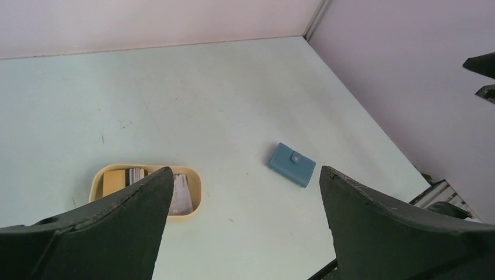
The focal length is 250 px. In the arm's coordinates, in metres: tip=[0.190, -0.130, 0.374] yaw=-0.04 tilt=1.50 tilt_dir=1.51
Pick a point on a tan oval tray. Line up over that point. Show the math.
Tan oval tray: pixel (119, 166)
Where the gripper would land: (187, 267)
Offset right in the picture ≈ -0.149 m
Offset up in the picture ≈ 0.153 m
Picture right, in the arm's axes = (cos(yaw), sin(yaw)) = (cos(-0.04), sin(-0.04)) = (0.999, -0.040)
Picture up, in the arm's axes = (-sin(yaw), cos(yaw)) = (0.040, 0.999)
Move = offset right × picture right + offset up × picture up = -0.149 × (0.999, -0.040) + 0.153 × (0.040, 0.999) = (-0.143, 0.159) m
Goal = tip + move = (0.190, -0.130) + (-0.143, 0.159) = (0.047, 0.029) m
Length of the move = √((-0.143)² + 0.159²) = 0.214 m
Lined up before the move (within 0.02 m)? 0.214 ≥ 0.02, so no
